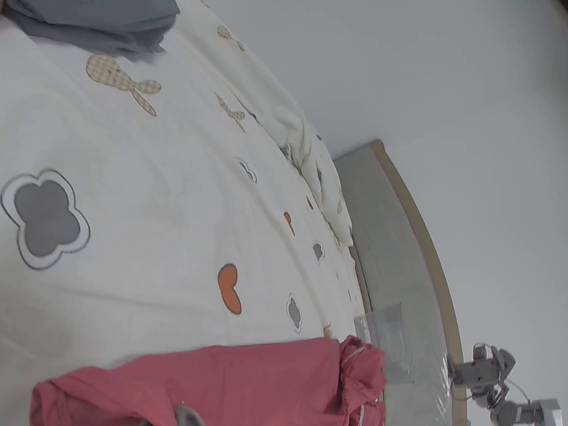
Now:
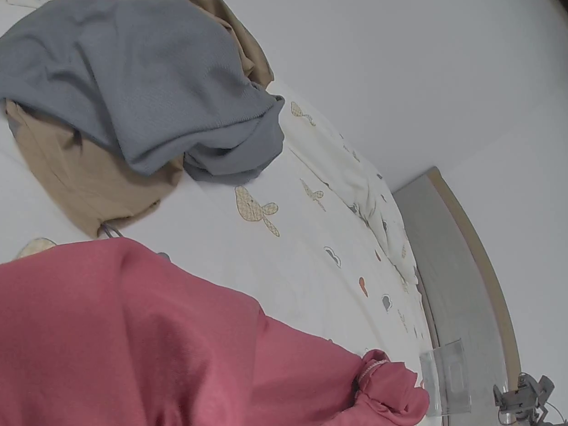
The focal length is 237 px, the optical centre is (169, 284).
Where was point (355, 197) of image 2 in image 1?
[286, 137]
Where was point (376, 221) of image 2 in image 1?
[310, 168]
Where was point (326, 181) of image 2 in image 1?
[253, 112]
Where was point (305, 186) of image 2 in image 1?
[221, 101]
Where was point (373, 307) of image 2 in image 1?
[302, 250]
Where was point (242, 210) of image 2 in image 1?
[94, 71]
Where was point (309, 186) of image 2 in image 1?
[228, 105]
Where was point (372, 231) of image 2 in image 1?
[305, 179]
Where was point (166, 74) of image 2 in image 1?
out of view
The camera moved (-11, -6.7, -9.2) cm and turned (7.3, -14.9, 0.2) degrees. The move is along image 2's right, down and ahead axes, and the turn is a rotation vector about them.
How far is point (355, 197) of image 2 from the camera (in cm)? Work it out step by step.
Match in image 1: (286, 137)
Lens distortion: too large to triangulate
Estimated depth: about 55.5 cm
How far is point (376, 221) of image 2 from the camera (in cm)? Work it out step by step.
Match in image 1: (310, 168)
Lens distortion: too large to triangulate
Estimated depth: about 57.5 cm
